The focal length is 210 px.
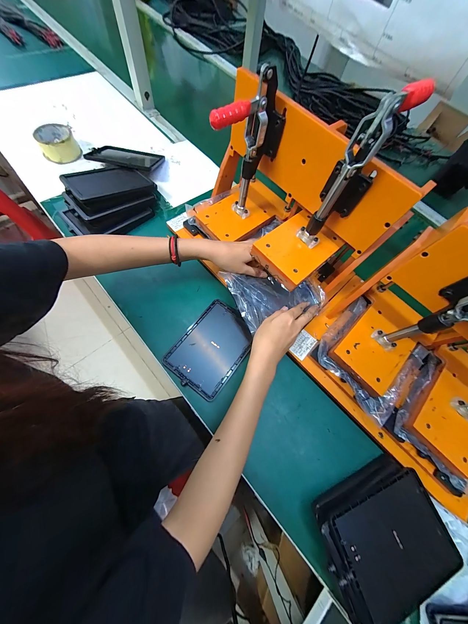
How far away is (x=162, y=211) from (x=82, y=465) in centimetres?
51.2

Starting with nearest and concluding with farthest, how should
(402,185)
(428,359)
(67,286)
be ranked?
(402,185) < (428,359) < (67,286)

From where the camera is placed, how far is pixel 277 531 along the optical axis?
2.604ft

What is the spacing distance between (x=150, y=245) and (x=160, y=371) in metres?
0.848

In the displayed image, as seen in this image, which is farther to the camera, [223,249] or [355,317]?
[355,317]

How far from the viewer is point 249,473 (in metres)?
0.334

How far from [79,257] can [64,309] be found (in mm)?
1059

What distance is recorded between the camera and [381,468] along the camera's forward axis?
1.123 ft

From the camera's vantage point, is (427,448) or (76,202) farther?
(76,202)

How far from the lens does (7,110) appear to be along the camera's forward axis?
0.646 metres

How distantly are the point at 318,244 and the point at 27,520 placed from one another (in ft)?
1.594

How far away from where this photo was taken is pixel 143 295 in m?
0.447

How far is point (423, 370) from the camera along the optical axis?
389 mm

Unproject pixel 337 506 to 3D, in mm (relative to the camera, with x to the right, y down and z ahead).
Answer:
(147, 277, 298)

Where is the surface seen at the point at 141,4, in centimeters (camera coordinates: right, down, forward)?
(-44.9, -149.0, 101.1)

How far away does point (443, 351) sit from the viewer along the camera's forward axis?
1.278ft

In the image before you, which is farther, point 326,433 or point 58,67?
point 58,67

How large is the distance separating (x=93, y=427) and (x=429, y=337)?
0.580 meters

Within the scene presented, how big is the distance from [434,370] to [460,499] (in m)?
0.202

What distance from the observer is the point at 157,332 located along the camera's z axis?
402 millimetres

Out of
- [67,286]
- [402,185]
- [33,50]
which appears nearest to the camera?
[402,185]

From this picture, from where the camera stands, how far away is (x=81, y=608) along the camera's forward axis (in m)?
0.167

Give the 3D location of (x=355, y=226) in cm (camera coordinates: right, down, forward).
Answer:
(19.1, -13.5, 32.9)
